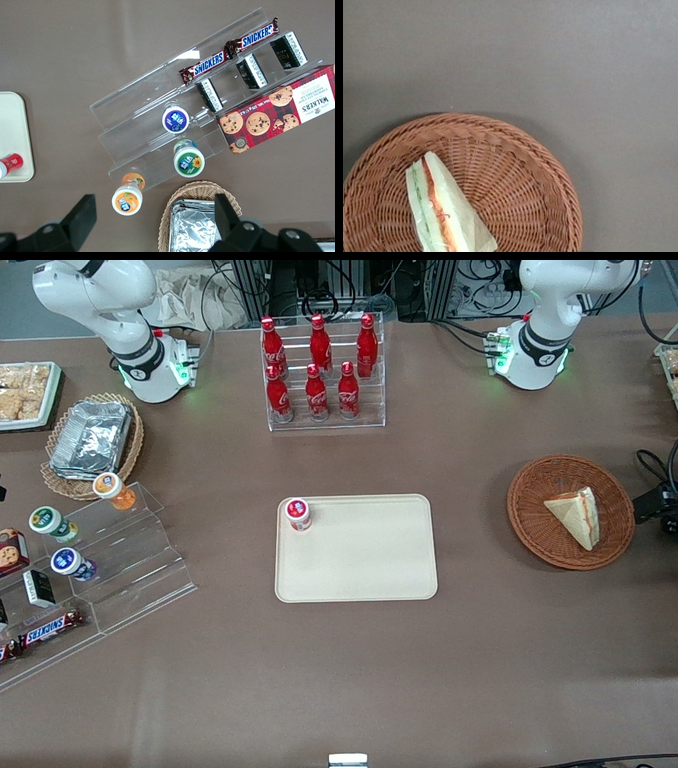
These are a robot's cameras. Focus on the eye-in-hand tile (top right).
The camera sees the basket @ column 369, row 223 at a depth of 54.0 centimeters.
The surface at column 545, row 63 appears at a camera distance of 52.3 centimeters.
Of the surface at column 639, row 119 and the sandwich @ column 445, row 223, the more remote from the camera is the surface at column 639, row 119.
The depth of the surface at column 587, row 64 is 52.5 centimeters.
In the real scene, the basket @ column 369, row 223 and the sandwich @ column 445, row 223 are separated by 13.5 centimeters, point to point.
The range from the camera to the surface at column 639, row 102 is 53.8 centimeters.
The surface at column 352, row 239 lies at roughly 51.6 centimeters from the camera.
